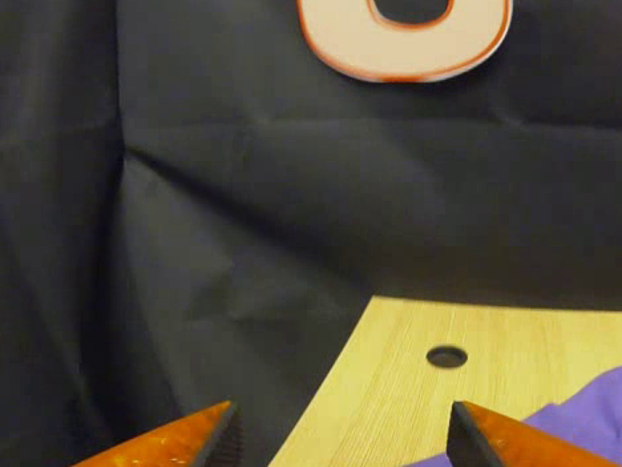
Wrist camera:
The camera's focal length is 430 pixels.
Input: Compute the depth of pixel 395,449 in camera coordinates. Answer in millimeters.
Output: 386 mm
Input: Next: pixel 483,309 or pixel 483,43, which is closer to the camera?
Output: pixel 483,43
Input: what is distance of pixel 108,73 to the camera
Answer in millimeters.
Output: 642 mm
Input: Q: distance between pixel 108,73 and pixel 483,43? Answer in millimeters.
Output: 607 mm
Input: how far between pixel 395,449 and pixel 602,89
Answer in millimeters.
Output: 537 mm
